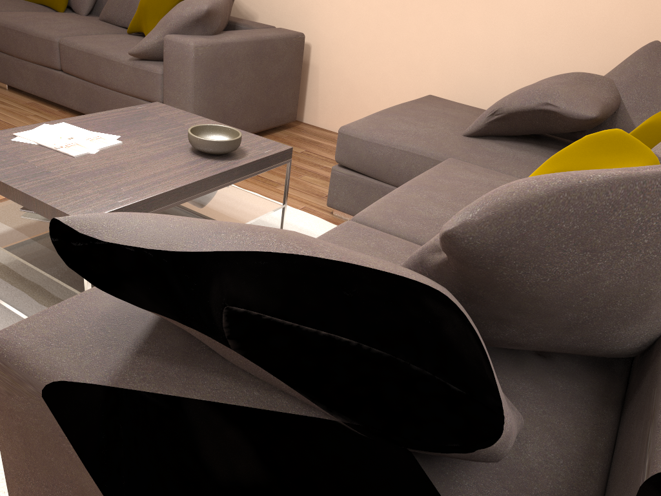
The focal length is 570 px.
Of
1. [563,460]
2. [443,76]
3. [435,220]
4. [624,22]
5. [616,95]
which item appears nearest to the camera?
[563,460]

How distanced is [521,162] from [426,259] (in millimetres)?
1870

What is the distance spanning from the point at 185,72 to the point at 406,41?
1.68 m

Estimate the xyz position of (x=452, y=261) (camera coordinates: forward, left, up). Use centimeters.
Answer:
(100, -21, -2)

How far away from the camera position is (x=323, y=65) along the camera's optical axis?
467 cm

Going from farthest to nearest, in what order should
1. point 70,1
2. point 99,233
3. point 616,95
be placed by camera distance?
point 70,1 → point 616,95 → point 99,233

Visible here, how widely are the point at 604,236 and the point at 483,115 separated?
2156 mm

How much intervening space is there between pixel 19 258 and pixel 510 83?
10.7 feet

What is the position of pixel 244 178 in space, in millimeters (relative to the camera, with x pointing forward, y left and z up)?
(2357, 352, 286)

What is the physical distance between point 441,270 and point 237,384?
1.47 ft

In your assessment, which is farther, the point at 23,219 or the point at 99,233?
the point at 23,219

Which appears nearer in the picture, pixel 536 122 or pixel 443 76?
pixel 536 122

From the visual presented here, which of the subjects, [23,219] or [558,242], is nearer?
[558,242]

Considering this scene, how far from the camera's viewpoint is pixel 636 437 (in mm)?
1045

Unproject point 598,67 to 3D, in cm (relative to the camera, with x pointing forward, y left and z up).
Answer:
(365, -171, 115)

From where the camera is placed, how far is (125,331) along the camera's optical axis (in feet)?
3.23

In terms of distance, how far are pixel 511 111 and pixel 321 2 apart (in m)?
2.30

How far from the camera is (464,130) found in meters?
3.14

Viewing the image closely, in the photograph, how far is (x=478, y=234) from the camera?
881 mm

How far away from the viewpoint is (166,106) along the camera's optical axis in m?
2.88

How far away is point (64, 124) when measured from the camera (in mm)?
2431

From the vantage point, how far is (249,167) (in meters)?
2.36

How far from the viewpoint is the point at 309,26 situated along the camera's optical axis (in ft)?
15.2
